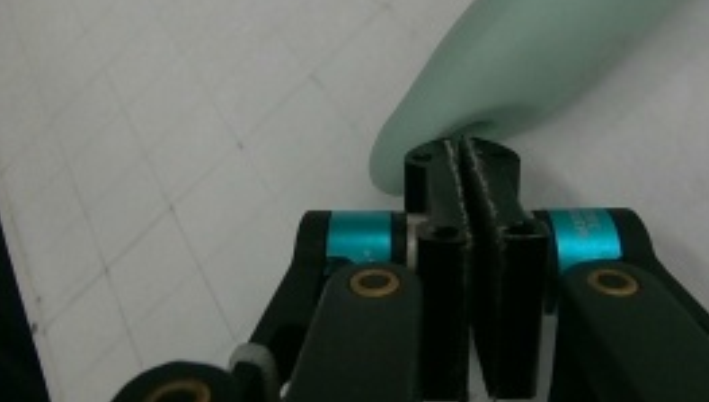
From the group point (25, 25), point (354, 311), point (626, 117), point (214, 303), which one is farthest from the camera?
point (25, 25)

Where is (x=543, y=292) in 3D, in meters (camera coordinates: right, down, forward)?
(0.023, 0.011, 0.071)

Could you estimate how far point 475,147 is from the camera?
3.60 inches

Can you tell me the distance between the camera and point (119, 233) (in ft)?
0.514

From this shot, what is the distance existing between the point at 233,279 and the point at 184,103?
53mm

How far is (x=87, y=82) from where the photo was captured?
18.2cm

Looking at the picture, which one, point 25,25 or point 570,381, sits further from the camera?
point 25,25

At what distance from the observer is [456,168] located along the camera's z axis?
0.290 feet

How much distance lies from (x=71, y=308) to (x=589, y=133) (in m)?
0.133

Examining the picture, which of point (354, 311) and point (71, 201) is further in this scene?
point (71, 201)

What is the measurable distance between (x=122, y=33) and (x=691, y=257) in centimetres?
16.5

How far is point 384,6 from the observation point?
5.34 inches

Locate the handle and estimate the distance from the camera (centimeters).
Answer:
(580, 17), 9.7 centimeters

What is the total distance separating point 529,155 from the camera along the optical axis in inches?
4.25

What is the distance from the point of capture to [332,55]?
0.139 meters

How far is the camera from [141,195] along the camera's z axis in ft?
0.515

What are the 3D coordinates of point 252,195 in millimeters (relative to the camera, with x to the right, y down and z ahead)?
(-24, -1, 139)

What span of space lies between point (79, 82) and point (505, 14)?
0.475 feet
